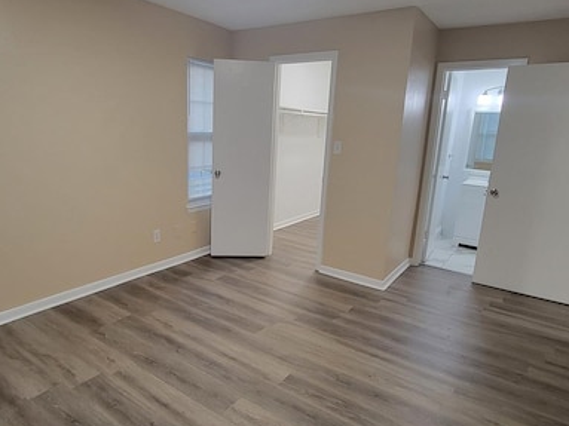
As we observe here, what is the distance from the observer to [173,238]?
3.65 m

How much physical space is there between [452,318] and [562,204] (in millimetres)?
1383

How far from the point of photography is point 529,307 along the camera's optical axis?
330 centimetres

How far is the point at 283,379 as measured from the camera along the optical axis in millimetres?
2128

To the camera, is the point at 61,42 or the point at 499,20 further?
the point at 499,20

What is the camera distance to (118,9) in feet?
9.18

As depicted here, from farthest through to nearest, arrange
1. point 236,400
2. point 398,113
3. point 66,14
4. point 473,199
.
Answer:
point 473,199 → point 398,113 → point 66,14 → point 236,400

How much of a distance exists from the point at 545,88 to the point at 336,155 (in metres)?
1.75

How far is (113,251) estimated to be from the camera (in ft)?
10.2

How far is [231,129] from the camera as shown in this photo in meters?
3.73

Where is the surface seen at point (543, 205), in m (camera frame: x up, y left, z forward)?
(0.06, -2.18, 3.37)

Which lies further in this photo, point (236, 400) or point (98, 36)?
point (98, 36)

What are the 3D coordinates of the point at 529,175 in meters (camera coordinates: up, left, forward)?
(0.32, -2.09, 3.39)

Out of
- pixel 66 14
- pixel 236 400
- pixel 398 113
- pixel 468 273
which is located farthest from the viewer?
pixel 468 273

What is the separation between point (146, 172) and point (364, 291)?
2190 millimetres

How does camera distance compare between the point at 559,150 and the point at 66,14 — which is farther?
the point at 559,150

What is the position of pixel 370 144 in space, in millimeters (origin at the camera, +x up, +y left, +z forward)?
(580, -719, 3274)

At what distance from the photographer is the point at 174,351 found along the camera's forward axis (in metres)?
2.30

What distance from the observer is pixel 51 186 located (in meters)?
2.60

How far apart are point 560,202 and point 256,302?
2.66m

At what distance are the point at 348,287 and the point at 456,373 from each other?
1256 mm

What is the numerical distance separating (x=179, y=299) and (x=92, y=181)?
1.14 m

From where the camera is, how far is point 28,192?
2480 millimetres
